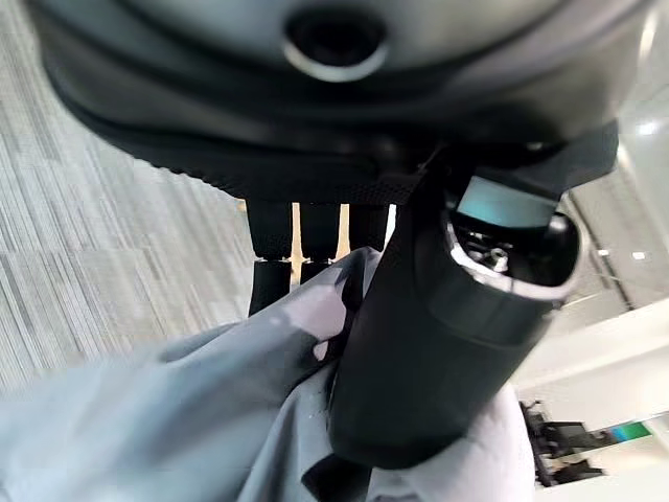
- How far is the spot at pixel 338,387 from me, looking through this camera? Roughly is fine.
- Roughly 8 cm.
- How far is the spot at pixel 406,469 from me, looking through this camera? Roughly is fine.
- Roughly 8 cm.
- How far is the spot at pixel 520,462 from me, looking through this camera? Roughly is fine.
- Roughly 7 cm.
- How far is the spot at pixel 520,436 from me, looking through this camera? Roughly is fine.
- Roughly 8 cm.
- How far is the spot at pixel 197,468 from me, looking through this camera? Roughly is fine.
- Roughly 9 cm.
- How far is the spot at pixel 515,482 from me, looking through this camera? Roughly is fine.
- Roughly 7 cm.
